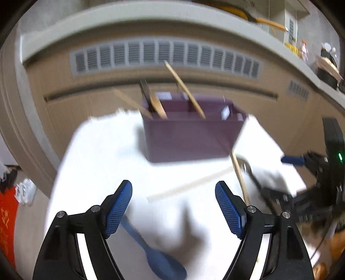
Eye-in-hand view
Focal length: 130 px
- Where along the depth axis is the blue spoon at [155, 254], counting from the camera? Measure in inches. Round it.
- 5 inches
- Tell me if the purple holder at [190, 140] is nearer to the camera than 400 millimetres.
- yes
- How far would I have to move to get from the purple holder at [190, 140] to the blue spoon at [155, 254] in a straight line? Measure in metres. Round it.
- 0.18 metres
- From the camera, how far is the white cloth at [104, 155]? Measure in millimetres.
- 247 millimetres
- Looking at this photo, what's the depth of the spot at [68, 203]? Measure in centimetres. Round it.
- 16 centimetres
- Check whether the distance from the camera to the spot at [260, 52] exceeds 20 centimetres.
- yes
